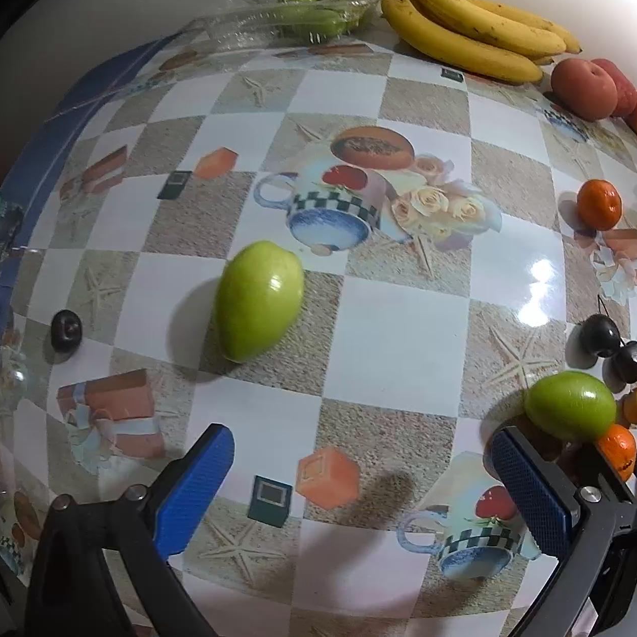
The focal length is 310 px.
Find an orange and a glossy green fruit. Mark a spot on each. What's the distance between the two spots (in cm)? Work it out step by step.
Orange: at (598, 197), depth ≈ 14.6 cm
Glossy green fruit: at (260, 288), depth ≈ 11.9 cm
Gap across the image ≈ 21.1 cm
Depth gap = 14.6 - 11.9 = 2.7 cm
Total distance = √(gap across the image² + depth gap²) = √(21.1² + 2.7²) = 21.3 cm
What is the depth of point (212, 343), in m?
0.15
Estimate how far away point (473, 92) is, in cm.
19.0
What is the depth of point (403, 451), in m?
0.14
